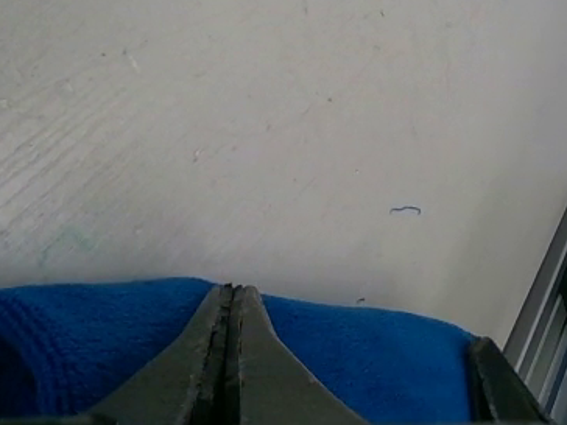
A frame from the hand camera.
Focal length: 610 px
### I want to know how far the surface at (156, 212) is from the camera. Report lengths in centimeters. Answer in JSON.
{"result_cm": 15.7}

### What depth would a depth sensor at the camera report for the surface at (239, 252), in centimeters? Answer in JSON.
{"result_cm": 18.0}

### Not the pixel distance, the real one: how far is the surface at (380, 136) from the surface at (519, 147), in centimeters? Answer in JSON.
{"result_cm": 14.2}

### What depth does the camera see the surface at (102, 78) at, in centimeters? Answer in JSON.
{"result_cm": 14.2}

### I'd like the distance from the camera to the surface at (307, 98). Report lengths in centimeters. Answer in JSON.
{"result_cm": 19.9}

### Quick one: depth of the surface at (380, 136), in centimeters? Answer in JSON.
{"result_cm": 23.2}

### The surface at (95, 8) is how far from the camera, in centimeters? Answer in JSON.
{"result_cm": 13.9}

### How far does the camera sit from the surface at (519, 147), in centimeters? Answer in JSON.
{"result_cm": 33.9}

